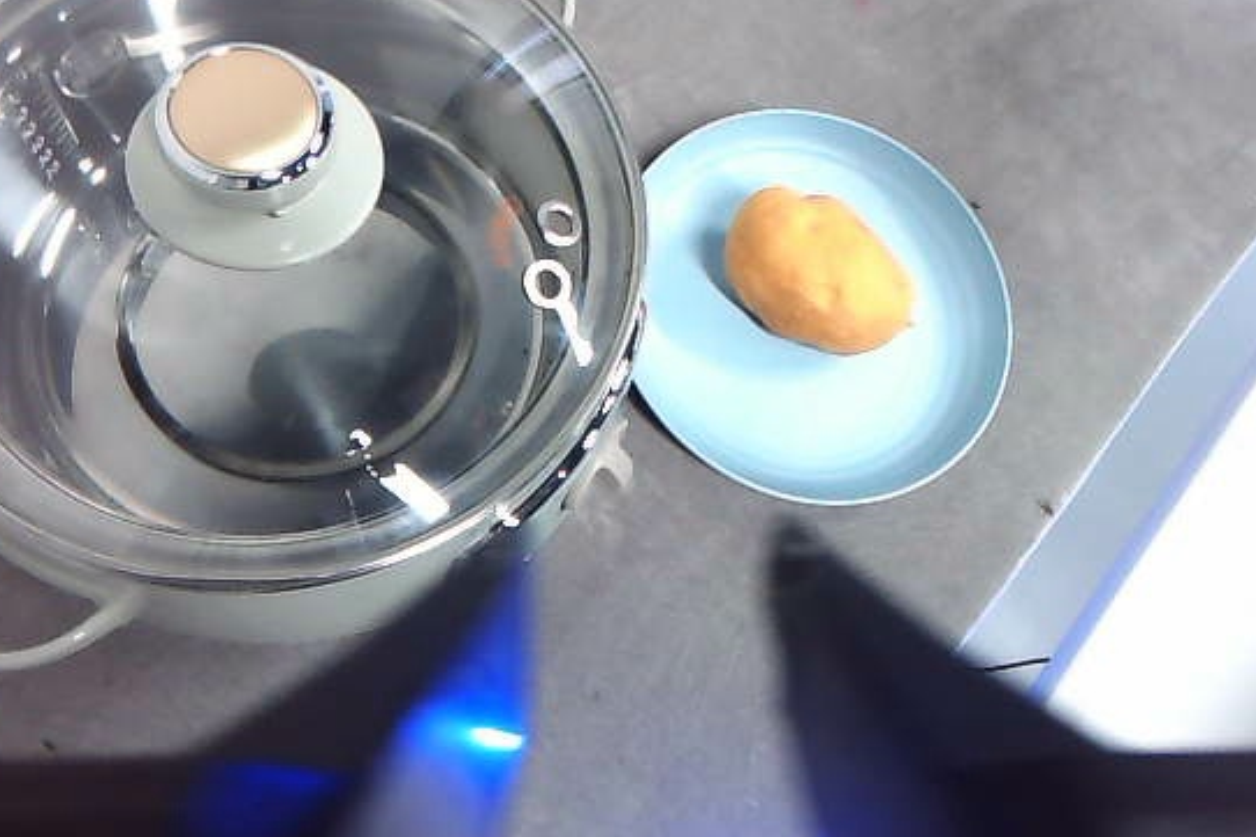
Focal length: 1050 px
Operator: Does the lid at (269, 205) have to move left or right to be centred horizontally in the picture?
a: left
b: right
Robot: b: right
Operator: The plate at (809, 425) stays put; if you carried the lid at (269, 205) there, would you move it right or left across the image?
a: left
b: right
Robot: b: right
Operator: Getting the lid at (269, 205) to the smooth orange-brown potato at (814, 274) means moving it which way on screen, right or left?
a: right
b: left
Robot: a: right
